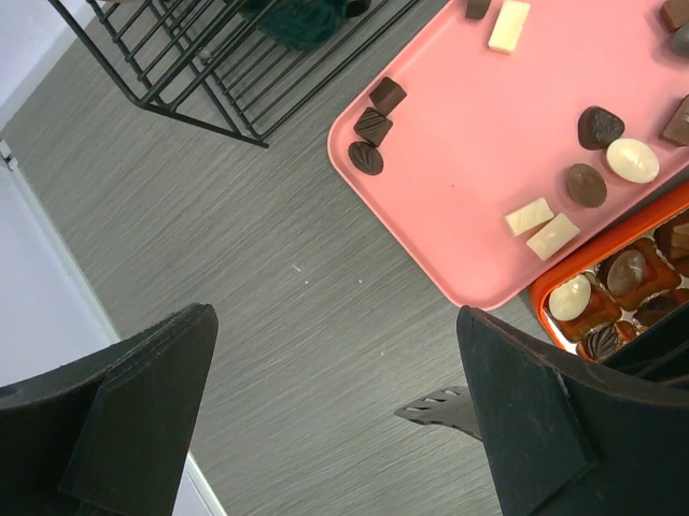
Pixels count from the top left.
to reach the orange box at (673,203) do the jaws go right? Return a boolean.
true
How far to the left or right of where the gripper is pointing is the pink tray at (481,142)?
121mm to the right
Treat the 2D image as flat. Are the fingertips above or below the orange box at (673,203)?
below
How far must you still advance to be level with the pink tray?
222mm
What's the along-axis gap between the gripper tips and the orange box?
131mm
